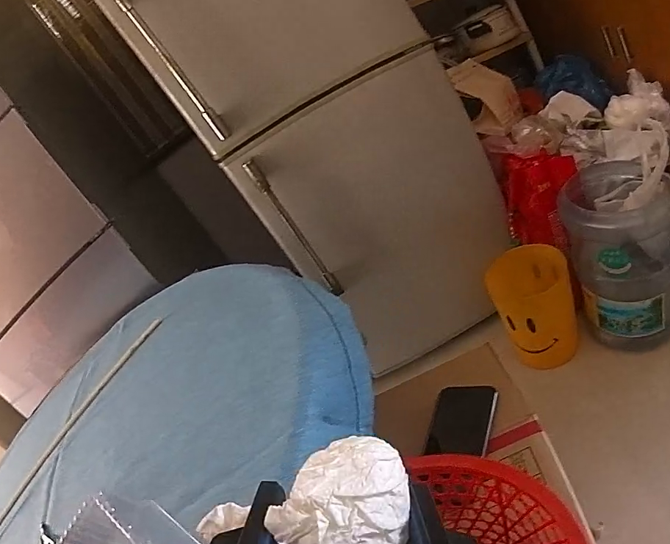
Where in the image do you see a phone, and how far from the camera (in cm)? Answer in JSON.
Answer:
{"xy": [463, 420], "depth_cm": 46.0}

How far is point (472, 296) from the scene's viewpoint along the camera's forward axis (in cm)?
112.3

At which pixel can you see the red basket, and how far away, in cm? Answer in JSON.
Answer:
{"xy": [521, 519], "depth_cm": 26.4}

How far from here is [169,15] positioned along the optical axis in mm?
730

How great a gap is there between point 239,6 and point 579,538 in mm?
931

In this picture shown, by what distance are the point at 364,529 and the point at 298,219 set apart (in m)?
0.877

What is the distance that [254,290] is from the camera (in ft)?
1.923

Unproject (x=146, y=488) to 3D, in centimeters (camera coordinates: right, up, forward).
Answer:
(-18.7, -20.2, 37.6)

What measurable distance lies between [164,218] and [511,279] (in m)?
0.919

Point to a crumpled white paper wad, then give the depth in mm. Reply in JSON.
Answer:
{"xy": [349, 526], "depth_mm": 87}

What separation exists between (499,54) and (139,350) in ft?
4.281

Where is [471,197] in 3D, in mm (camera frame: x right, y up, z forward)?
(313, 182, 1018)

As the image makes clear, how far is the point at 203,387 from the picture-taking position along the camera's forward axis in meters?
0.464

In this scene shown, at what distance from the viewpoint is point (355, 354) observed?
0.436m

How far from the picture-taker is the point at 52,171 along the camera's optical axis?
773 mm

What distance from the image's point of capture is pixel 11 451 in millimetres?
725

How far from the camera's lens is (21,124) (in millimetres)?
717

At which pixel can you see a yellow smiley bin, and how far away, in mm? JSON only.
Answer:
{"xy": [536, 306], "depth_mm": 867}

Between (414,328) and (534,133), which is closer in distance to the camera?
(534,133)

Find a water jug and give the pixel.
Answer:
(624, 255)

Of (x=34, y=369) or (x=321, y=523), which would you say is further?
(x=34, y=369)
